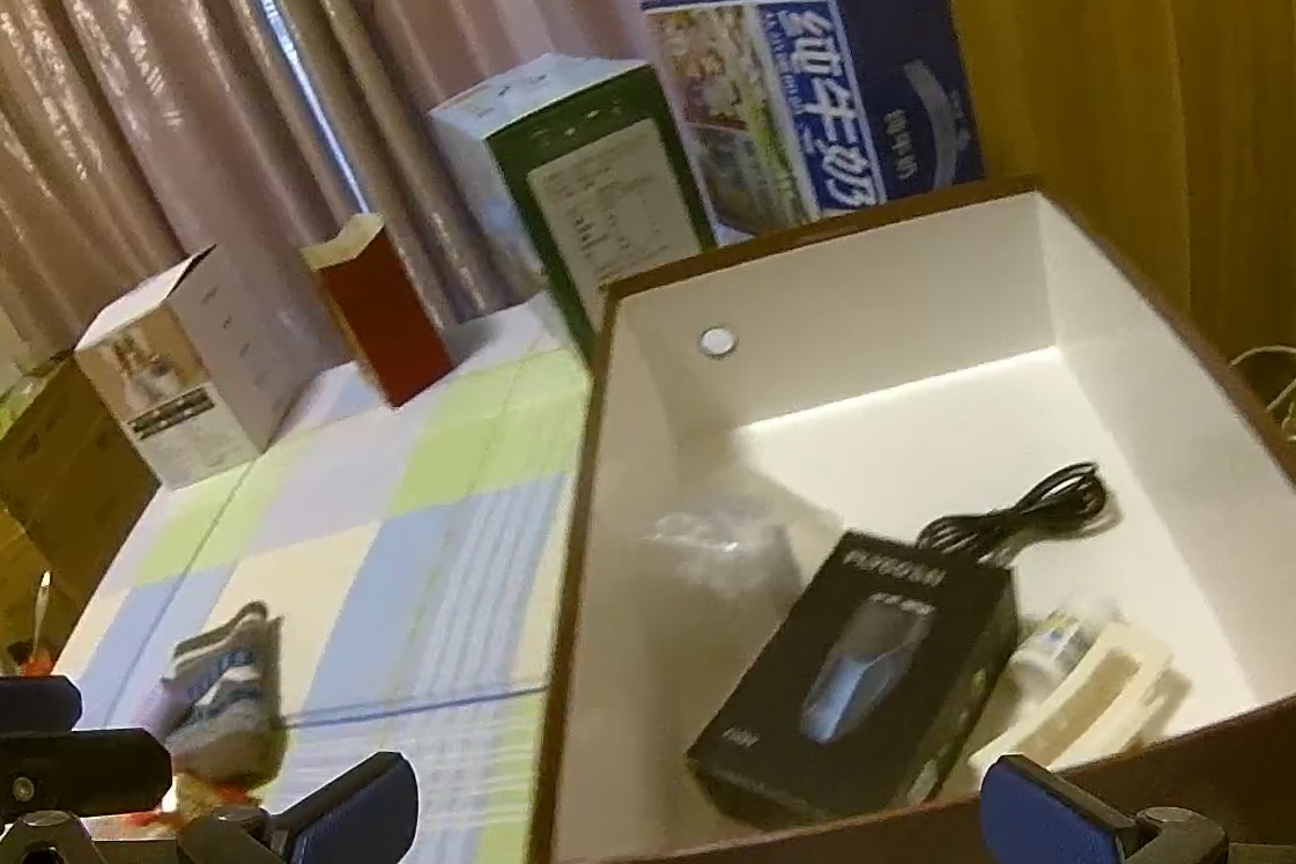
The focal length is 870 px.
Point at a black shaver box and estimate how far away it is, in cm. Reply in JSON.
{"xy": [859, 706], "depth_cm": 30.3}
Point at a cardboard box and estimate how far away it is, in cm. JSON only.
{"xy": [191, 367], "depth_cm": 66.5}
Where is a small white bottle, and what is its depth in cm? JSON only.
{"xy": [1064, 633], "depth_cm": 31.6}
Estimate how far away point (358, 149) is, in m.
1.354
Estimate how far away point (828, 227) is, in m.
0.433
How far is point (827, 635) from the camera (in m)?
0.330
